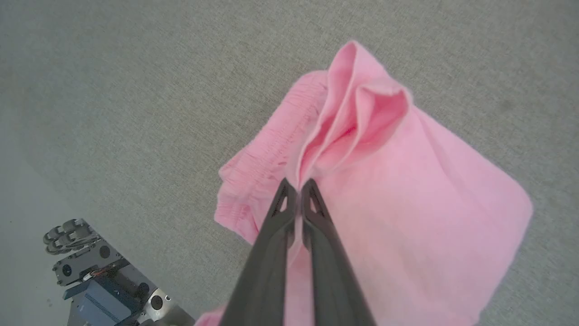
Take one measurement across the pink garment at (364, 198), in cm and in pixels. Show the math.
True size ≈ 20.0 cm
Edges: (271, 117), (486, 304)
Size in pixels = √((486 − 271)² + (304 − 117)²) = 285 px
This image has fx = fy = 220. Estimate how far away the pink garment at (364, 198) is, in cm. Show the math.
Distance = focal length × true size / size in pixels = 220 × 20.0 / 285 = 15.4 cm
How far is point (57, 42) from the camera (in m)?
0.21
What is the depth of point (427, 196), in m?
0.15
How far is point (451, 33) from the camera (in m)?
0.17
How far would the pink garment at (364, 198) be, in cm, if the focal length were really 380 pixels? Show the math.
Distance = focal length × true size / size in pixels = 380 × 20.0 / 285 = 26.7 cm
